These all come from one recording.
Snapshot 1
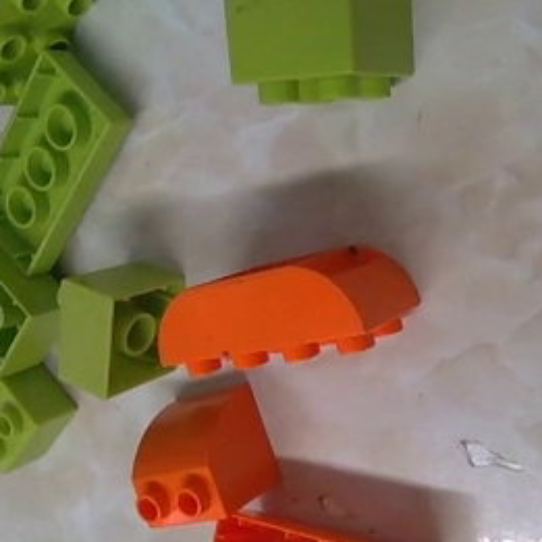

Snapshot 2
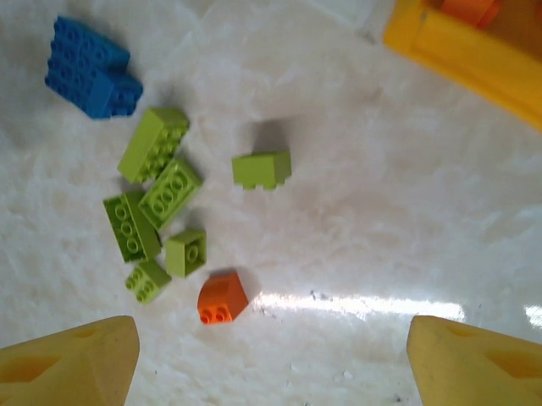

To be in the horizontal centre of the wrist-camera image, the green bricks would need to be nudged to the right.
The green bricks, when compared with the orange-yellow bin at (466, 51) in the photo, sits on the left.
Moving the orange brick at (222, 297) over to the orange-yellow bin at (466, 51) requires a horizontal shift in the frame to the right.
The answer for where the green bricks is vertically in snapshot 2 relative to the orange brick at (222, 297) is up.
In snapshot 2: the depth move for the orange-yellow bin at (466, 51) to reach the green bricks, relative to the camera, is farther
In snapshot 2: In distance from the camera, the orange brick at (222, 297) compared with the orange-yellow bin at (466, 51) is farther.
